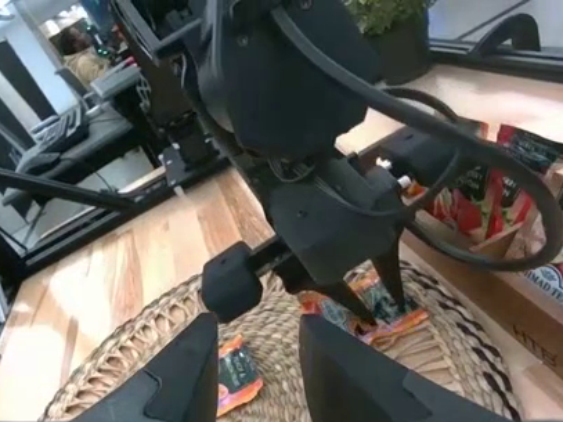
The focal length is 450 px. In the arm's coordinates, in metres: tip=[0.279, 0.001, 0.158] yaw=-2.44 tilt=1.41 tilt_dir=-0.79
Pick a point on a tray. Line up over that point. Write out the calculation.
Tray: at (547, 318)
Spot straight below the gripper: below the image
Error right in the image ≈ 0.106 m
Error up in the image ≈ 0.083 m
Image right, in the arm's axes = (cos(yaw), sin(yaw)) = (cos(-2.44), sin(-2.44)) = (-0.764, -0.645)
Image up, in the arm's axes = (-sin(yaw), cos(yaw)) = (0.645, -0.764)
Move = error right × image right + error up × image up = 0.106 × (-0.764, -0.645) + 0.083 × (0.645, -0.764) = (-0.027, -0.132) m
Goal = tip + move = (0.279, 0.001) + (-0.027, -0.132) = (0.252, -0.131) m
Length of the move = √((-0.027)² + (-0.132)²) = 0.135 m
Lined up already (within 0.02 m)? 0.135 ≥ 0.02, so no
